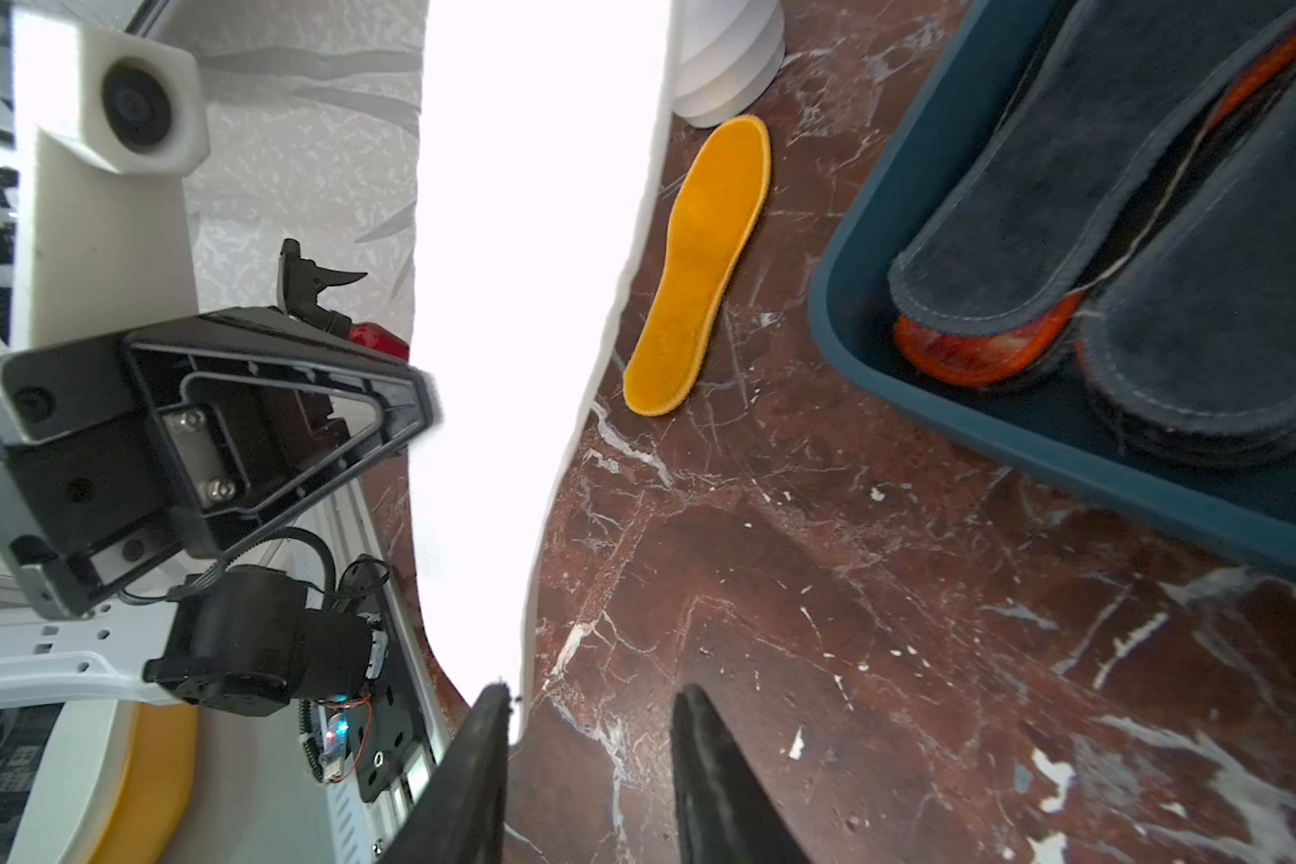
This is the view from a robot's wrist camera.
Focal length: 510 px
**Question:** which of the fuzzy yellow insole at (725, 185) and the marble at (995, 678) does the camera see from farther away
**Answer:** the fuzzy yellow insole

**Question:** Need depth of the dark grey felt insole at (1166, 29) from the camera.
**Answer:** 20 cm

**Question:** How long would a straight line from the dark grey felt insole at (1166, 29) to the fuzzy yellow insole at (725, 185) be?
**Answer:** 22 cm

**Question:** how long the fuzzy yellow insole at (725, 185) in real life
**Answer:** 23 cm

